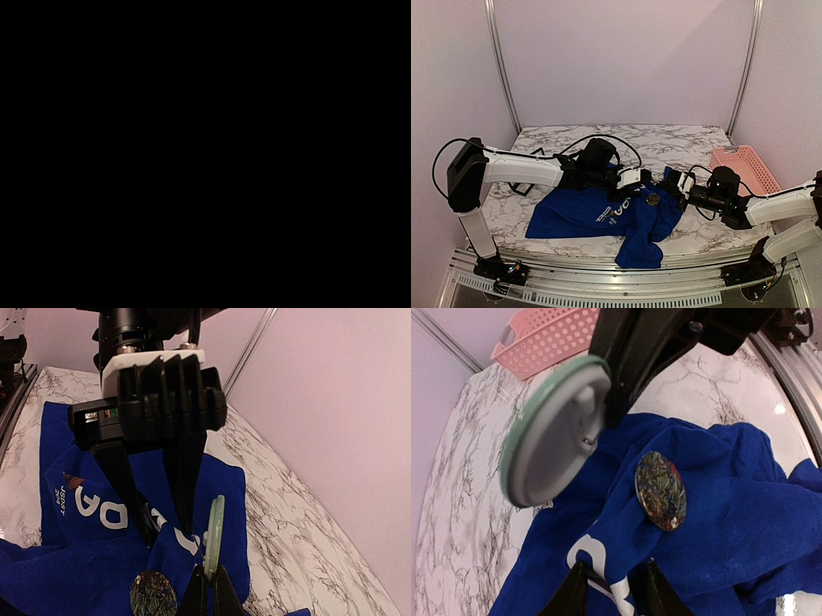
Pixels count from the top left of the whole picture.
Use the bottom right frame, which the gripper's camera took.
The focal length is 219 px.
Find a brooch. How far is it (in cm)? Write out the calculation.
Location: (660, 491)
Opposite edges: (648, 452), (673, 530)
Apparent size = √((673 − 648)² + (530 − 452)²) = 82 px
True size ≈ 4.3 cm
Depth = focal length × true size ÷ apparent size = 219 × 4.3 ÷ 82 = 11.5 cm
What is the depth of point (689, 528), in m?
0.11
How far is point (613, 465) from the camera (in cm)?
21.1
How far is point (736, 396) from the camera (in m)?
0.22
